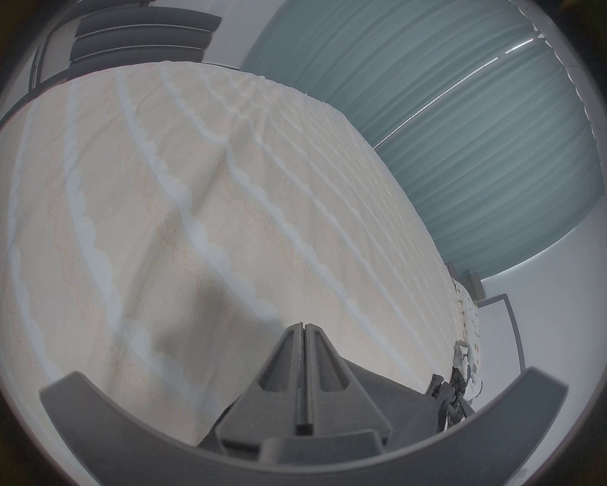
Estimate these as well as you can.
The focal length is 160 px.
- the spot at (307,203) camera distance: 21.1 centimeters.
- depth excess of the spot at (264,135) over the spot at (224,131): 5.3 centimeters.
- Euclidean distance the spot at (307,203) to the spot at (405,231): 42.4 centimeters.
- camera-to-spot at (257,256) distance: 13.7 centimeters.
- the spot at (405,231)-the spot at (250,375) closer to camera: The spot at (250,375).
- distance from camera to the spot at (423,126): 86.5 centimeters.
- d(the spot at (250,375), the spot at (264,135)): 29.1 centimeters.
